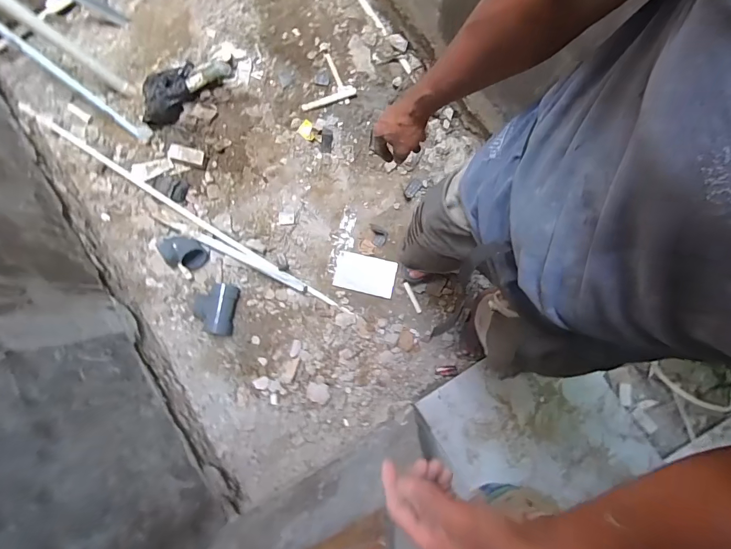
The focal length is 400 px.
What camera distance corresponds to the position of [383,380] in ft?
4.66

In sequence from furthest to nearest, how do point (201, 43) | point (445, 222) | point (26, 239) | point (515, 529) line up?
point (201, 43)
point (26, 239)
point (445, 222)
point (515, 529)

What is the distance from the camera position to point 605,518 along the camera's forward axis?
0.35m

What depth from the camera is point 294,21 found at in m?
1.68

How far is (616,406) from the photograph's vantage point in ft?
4.46

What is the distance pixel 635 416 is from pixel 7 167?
226.0 cm

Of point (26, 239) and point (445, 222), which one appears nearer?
point (445, 222)

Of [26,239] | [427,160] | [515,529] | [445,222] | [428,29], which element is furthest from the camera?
[427,160]

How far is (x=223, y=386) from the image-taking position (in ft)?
4.88

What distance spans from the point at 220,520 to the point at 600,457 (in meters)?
1.25

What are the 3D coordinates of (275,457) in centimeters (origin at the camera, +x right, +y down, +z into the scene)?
(-33.1, 67.1, 145.0)

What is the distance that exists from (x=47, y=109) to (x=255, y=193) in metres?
0.96

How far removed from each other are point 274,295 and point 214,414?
482 millimetres

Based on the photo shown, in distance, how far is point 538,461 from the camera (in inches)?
52.75

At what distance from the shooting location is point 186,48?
1.67 m

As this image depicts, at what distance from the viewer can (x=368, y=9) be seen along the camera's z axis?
163.0 cm

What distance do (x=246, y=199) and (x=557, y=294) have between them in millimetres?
1384

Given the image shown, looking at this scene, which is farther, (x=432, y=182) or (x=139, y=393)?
(x=432, y=182)

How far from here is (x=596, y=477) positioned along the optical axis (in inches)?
52.33

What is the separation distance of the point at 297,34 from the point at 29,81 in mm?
1129

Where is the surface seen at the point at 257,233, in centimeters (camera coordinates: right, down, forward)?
(-41.5, -15.8, 151.7)

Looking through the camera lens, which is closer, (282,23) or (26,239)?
(26,239)

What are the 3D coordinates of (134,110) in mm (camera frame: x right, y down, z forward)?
(-949, -672, 1622)
